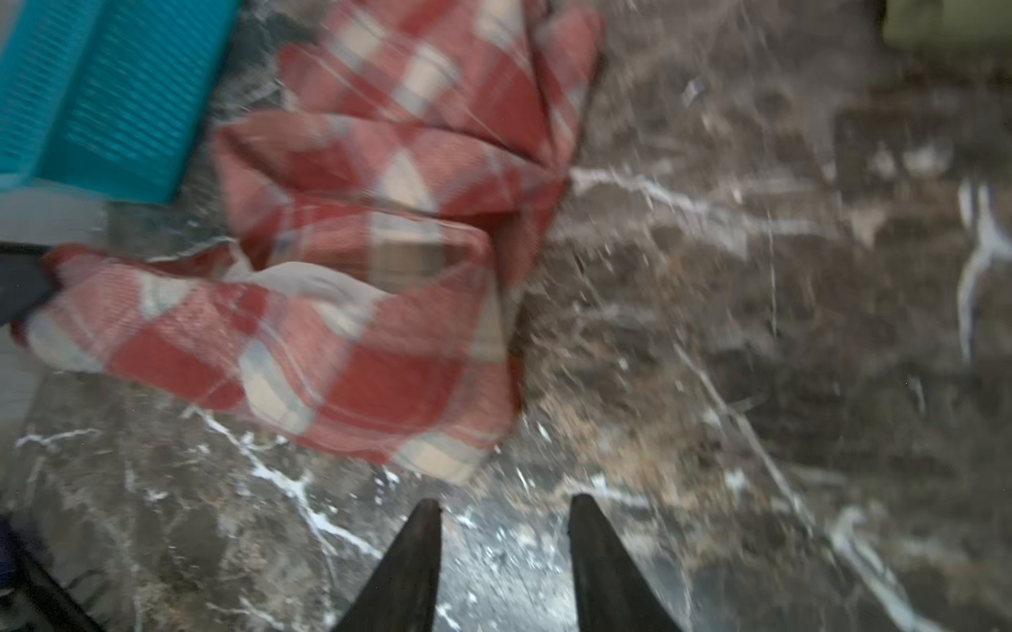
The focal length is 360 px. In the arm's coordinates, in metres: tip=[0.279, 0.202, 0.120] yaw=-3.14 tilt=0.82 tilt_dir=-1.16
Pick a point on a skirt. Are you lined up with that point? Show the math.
Skirt: at (383, 218)
Going straight down, the gripper lands at: (581, 467)
Gap right in the picture ≈ -0.086 m
Gap up in the picture ≈ 0.121 m
Picture right, in the arm's axes = (cos(yaw), sin(yaw)) = (cos(-3.14), sin(-3.14)) = (-1.000, -0.002)
Picture up, in the arm's axes = (-sin(yaw), cos(yaw)) = (0.002, -1.000)
Move = gap right × picture right + gap up × picture up = -0.086 × (-1.000, -0.002) + 0.121 × (0.002, -1.000) = (0.086, -0.121) m
Goal = tip + move = (0.279, 0.202) + (0.086, -0.121) = (0.365, 0.081) m
Distance to move = √(0.086² + (-0.121)²) = 0.148 m
Lined up (within 0.02 m)? 0.148 ≥ 0.02, so no
